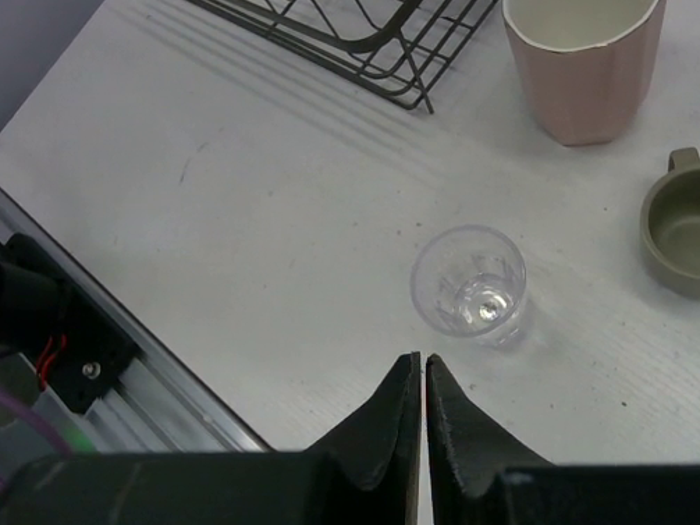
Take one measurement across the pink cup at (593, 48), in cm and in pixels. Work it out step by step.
True size ≈ 7.7 cm
Opposite edges: (512, 48), (657, 48)
Apparent size = 657 - 512 = 145 px
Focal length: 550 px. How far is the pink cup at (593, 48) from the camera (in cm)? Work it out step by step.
Distance from the camera = focal length · true size / apparent size = 550 · 7.7 / 145 = 29.2 cm
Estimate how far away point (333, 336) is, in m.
0.384
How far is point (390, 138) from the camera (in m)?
0.420
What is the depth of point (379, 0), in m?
0.468
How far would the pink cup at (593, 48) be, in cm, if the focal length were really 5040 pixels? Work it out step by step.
Distance from the camera = focal length · true size / apparent size = 5040 · 7.7 / 145 = 267.6 cm
